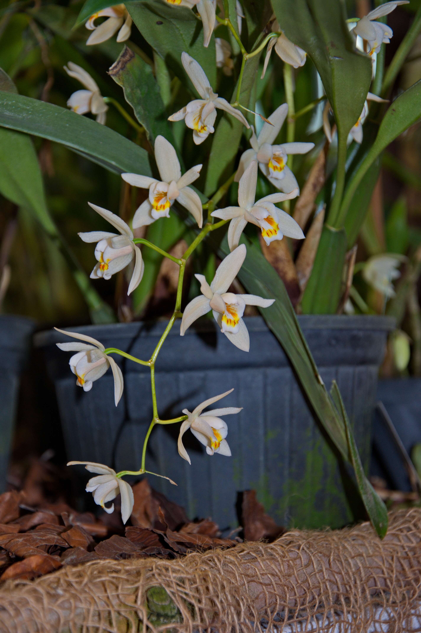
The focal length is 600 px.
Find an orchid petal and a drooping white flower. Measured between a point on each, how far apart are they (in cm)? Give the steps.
Orchid petal: pixel (228, 269), depth: about 30.6 cm
Drooping white flower: pixel (224, 302), depth: about 30.4 cm
Gap across the image: about 1.7 cm
Depth gap = 30.6 - 30.4 = 0.2 cm
Total distance = sqrt(gap across the image^2 + depth gap^2) = sqrt(1.7^2 + 0.2^2) = 1.7 cm
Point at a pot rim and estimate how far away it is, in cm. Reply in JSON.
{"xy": [211, 327], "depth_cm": 36.2}
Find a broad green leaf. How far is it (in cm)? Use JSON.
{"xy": [301, 363], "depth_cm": 35.3}
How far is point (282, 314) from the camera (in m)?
0.35
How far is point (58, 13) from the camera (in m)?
0.44
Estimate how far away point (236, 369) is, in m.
0.37
